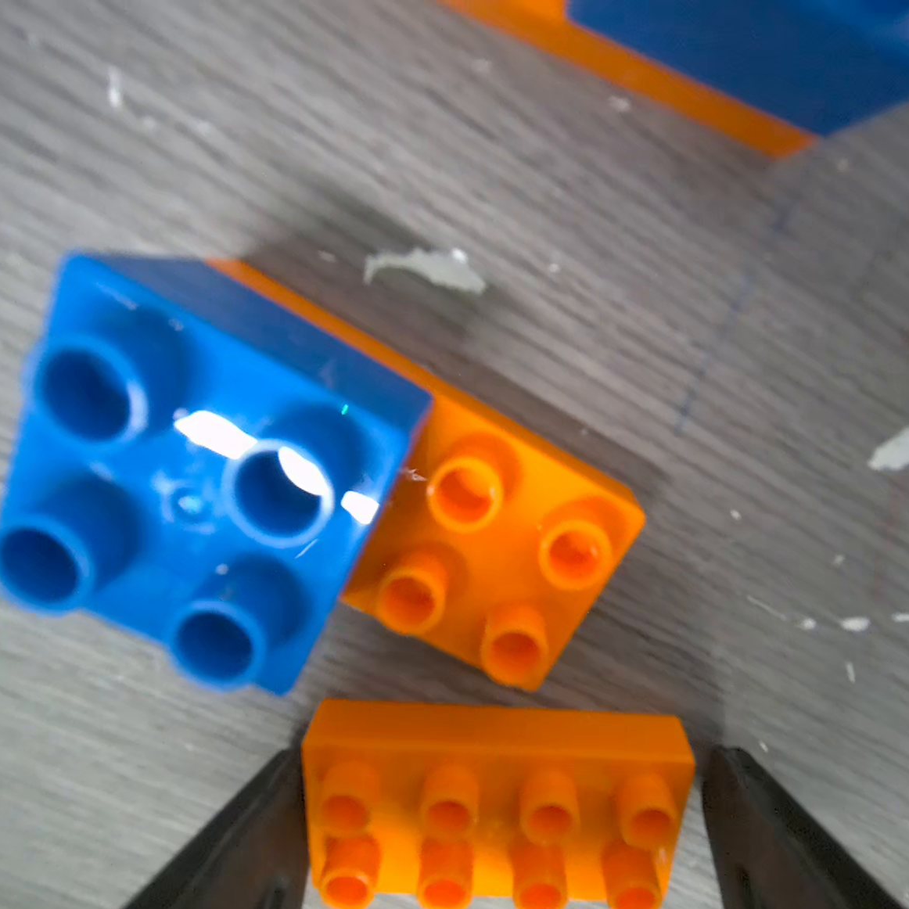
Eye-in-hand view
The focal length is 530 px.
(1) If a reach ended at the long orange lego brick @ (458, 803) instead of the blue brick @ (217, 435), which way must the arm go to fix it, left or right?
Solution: left
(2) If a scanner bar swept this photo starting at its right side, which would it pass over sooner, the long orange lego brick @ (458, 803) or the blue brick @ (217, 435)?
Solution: the long orange lego brick
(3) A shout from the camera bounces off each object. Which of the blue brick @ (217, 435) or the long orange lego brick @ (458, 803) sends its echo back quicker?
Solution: the blue brick
